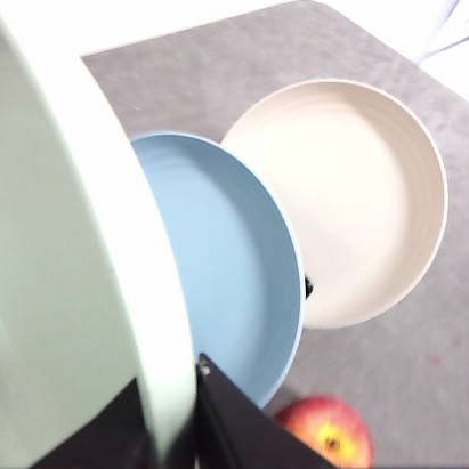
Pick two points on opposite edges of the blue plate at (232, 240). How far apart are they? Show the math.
True size: about 16.6 cm
Edges: (196, 137), (274, 391)
Apparent size = sqrt((274 - 196)^2 + (391 - 137)^2) = 266 px
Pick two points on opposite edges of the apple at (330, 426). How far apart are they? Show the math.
True size: about 6.3 cm
Edges: (294, 400), (372, 457)
Apparent size = sqrt((372 - 294)^2 + (457 - 400)^2) = 97 px
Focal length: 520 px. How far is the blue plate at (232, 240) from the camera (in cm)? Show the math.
Distance = focal length * true size / apparent size = 520 * 16.6 / 266 = 32.5 cm
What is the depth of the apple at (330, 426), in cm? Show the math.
Distance = focal length * true size / apparent size = 520 * 6.3 / 97 = 33.8 cm
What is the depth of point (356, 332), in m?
0.487
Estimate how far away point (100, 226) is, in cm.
8.4
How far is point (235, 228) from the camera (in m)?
0.336
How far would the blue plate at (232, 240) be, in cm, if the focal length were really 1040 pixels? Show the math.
Distance = focal length * true size / apparent size = 1040 * 16.6 / 266 = 64.9 cm
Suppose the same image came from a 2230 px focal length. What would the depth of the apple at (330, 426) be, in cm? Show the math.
Distance = focal length * true size / apparent size = 2230 * 6.3 / 97 = 144.8 cm
